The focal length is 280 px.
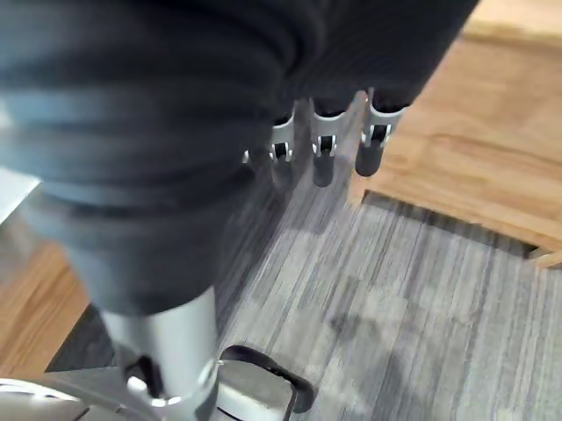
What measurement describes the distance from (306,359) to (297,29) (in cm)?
63.1

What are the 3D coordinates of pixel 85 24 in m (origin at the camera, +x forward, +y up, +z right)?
(0.043, 0.031, -0.028)

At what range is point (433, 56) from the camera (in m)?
0.077

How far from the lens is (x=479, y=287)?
62.8 cm

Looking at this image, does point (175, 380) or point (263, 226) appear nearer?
point (175, 380)

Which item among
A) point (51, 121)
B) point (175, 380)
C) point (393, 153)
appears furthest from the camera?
point (393, 153)

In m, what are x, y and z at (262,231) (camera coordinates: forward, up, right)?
(0.720, -0.021, -0.015)

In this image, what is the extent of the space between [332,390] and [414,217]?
455 mm

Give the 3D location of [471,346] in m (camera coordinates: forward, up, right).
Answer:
(0.581, -0.256, 0.428)

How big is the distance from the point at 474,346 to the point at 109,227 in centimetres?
74.1

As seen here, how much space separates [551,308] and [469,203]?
0.326 m

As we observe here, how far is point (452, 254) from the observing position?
2.171 feet

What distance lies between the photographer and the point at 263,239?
71.1 centimetres

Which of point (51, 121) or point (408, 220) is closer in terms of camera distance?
point (51, 121)

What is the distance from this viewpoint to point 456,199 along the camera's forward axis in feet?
1.819

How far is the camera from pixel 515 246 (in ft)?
2.176

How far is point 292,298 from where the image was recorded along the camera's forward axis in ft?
2.086

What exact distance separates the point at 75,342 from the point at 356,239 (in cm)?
70.0

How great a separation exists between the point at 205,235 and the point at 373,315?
0.622 metres

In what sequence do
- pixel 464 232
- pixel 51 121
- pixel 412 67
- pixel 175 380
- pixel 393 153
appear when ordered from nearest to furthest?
pixel 51 121, pixel 412 67, pixel 175 380, pixel 393 153, pixel 464 232

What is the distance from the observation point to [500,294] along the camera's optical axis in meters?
0.619

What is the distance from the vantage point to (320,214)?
0.727 meters

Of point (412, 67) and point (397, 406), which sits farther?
point (397, 406)
